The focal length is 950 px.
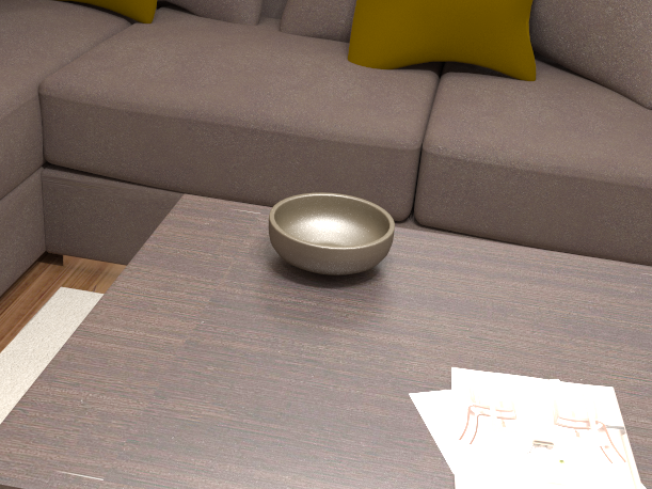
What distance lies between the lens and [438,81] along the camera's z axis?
2832 millimetres

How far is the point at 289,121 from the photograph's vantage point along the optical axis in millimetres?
2352

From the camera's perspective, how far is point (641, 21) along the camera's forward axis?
2.56 m

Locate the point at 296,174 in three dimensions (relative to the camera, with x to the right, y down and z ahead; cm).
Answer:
(-8, -18, 240)

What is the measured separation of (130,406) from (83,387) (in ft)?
0.26

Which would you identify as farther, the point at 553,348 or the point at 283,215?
the point at 283,215

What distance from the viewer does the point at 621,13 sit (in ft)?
8.52

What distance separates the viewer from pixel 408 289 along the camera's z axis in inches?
63.4

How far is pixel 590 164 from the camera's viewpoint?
2.26 metres

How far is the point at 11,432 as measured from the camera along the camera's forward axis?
1.20 meters

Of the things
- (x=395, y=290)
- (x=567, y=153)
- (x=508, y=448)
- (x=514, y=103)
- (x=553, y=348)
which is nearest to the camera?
(x=508, y=448)

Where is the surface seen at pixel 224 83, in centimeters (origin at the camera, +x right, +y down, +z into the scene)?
(-26, -42, 247)

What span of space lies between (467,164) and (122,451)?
4.43 feet

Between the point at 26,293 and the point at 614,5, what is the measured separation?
1.79 meters

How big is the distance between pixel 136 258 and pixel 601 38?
162 cm

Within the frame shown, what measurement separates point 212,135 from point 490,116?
71 centimetres

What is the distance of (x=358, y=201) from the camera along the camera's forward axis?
173cm

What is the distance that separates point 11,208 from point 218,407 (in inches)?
52.7

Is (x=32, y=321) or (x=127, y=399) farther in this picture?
(x=32, y=321)

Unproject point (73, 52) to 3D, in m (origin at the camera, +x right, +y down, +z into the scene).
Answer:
(-0.71, -0.54, 2.67)

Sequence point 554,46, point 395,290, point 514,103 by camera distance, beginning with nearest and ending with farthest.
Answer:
point 395,290 < point 514,103 < point 554,46

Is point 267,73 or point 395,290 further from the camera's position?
point 267,73

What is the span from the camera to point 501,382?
1374 mm
